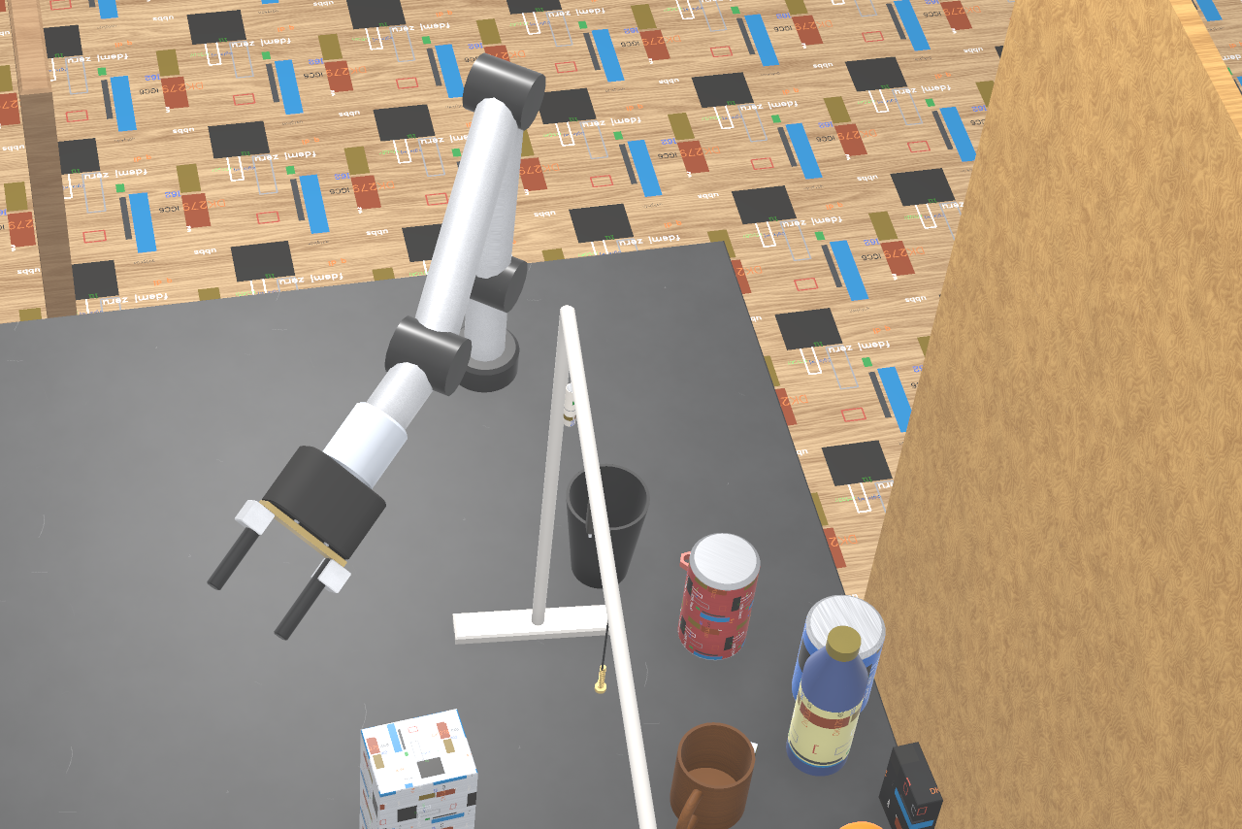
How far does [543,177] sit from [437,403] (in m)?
1.596

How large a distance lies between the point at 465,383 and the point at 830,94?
1863mm

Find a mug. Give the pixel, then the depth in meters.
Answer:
[711,777], 2.487 meters

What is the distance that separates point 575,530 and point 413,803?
1.223 ft

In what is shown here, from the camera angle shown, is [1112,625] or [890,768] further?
[1112,625]

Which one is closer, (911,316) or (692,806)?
(692,806)

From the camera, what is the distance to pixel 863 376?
13.412ft

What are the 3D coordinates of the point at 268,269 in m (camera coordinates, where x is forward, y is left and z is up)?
(4.131, 0.540, 0.222)

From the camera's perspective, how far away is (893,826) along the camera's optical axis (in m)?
2.465

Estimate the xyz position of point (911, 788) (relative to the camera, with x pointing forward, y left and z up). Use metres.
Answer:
(2.399, -0.258, -0.332)

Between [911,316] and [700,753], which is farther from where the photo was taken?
[911,316]

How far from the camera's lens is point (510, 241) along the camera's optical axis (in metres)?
2.631

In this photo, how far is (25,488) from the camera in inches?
104.00

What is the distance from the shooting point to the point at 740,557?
2504 mm

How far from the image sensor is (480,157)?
2457 mm

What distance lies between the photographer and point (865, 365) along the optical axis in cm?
410.2

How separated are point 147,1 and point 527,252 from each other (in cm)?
83.2

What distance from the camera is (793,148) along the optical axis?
4.392m

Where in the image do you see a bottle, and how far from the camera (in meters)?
[828,705], 2.413 meters
